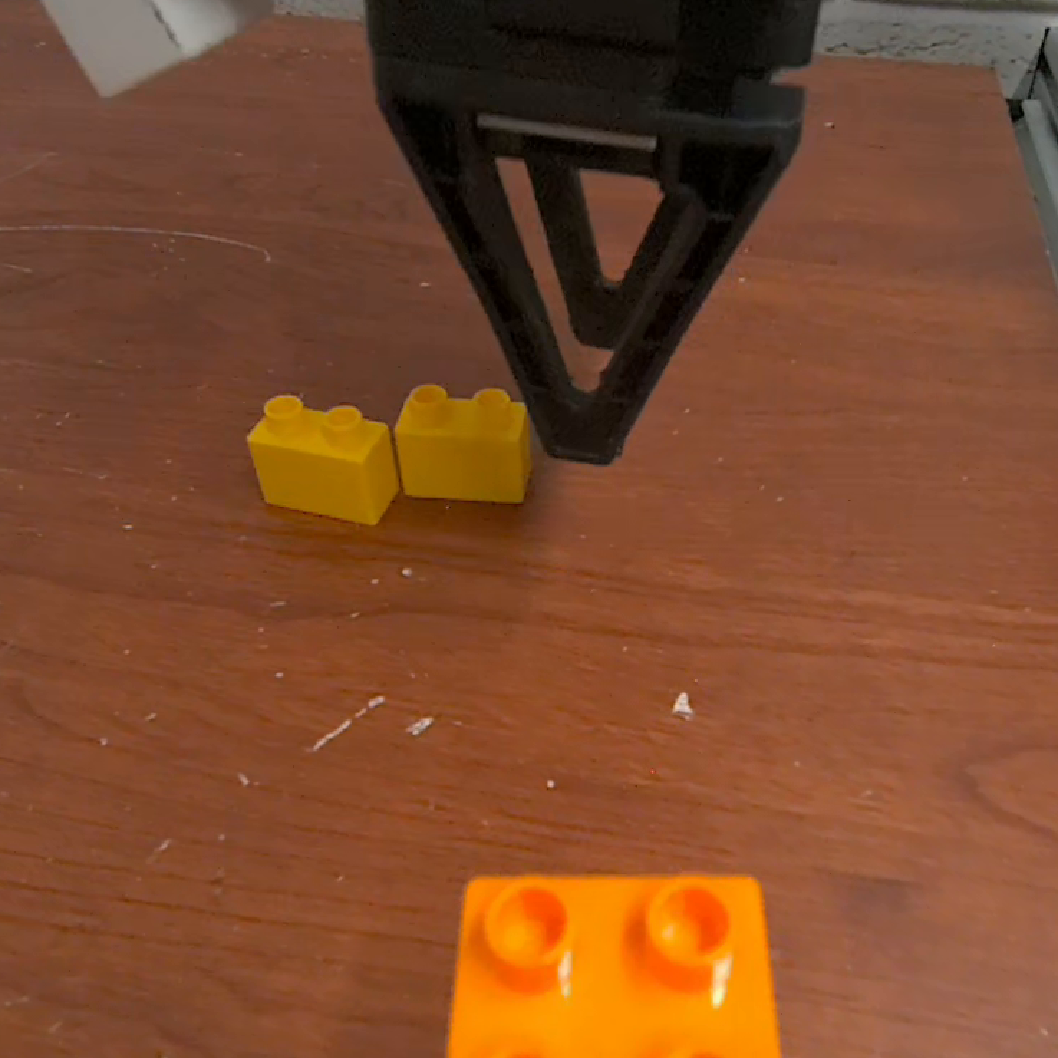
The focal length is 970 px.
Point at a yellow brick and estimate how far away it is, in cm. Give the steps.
Location: (328, 471)
Edges: (249, 441), (396, 473)
Size in pixels = √((396 - 249)² + (473 - 441)²) = 150 px
Physical size ≈ 3.6 cm
Depth = focal length × physical size / size in pixels = 970 × 3.6 / 150 = 23.3 cm
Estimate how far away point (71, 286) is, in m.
0.32
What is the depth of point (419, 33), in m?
0.15
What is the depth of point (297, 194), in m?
0.36
